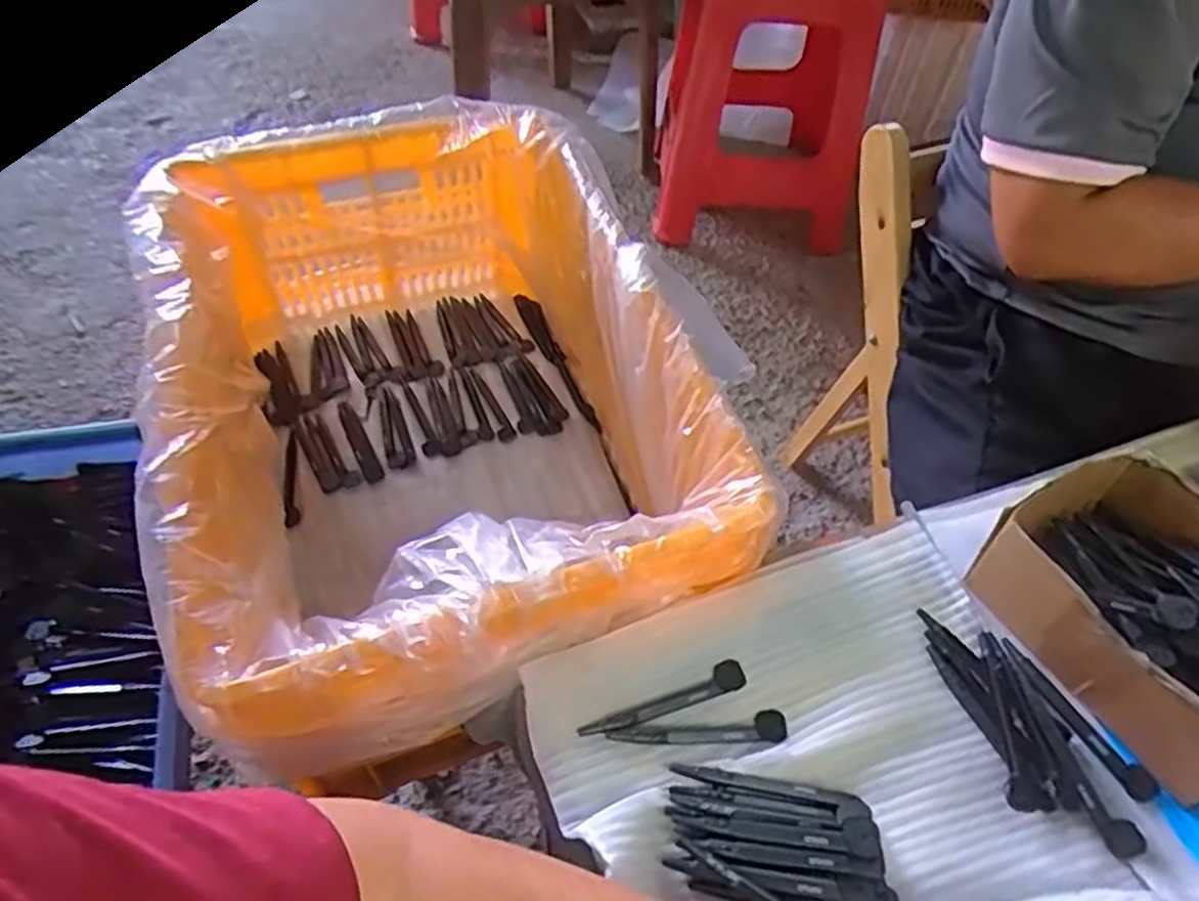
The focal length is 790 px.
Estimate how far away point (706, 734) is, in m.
0.426
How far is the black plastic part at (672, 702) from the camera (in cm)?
43.7
